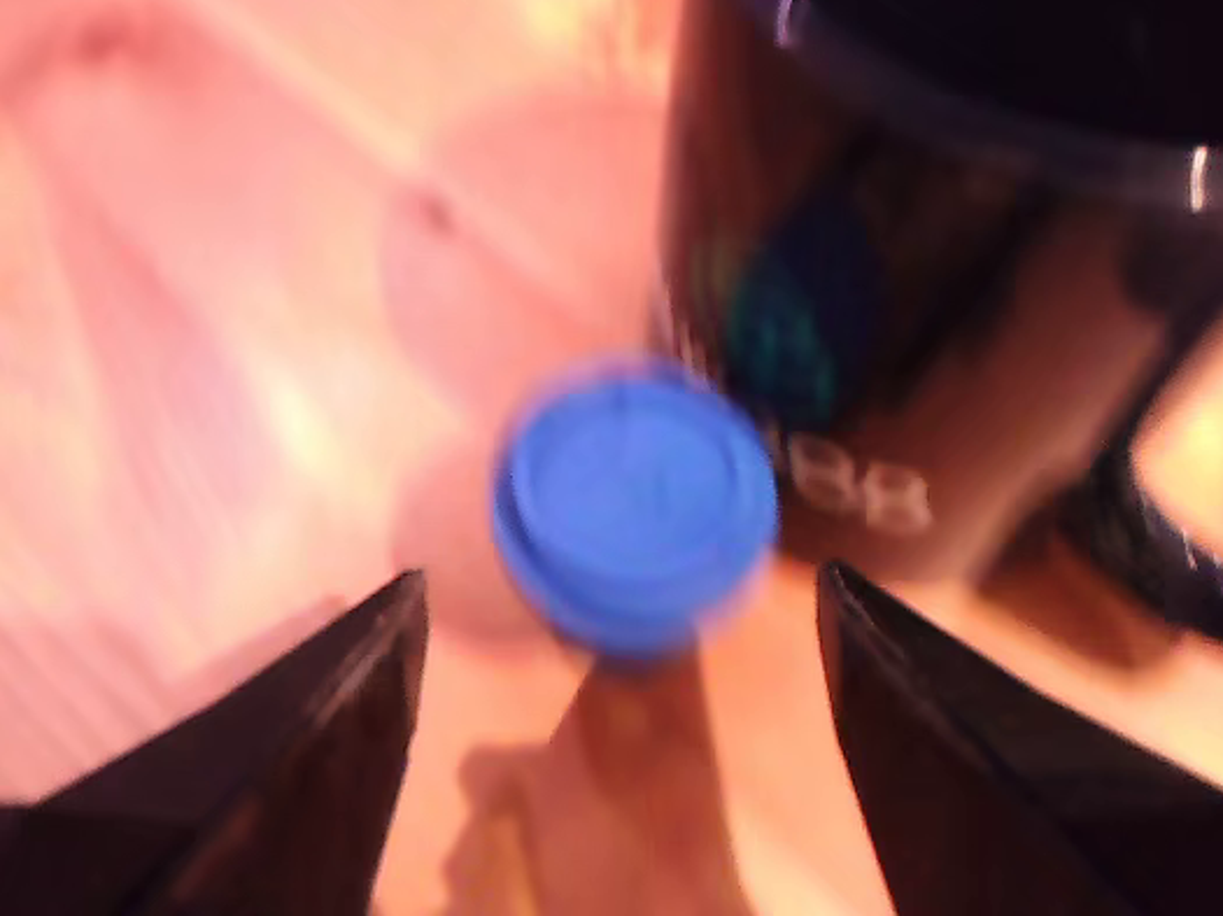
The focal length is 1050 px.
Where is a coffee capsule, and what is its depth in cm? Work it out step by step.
Location: (637, 509)
Edges: (528, 408), (731, 601)
Span in the image = √((731 − 528)² + (601 − 408)²) = 280 px
Actual span ≈ 3.6 cm
Depth = focal length × actual span / span in the image = 1050 × 3.6 / 280 = 13.5 cm
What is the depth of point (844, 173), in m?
0.107
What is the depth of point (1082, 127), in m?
0.167
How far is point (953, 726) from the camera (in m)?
0.087
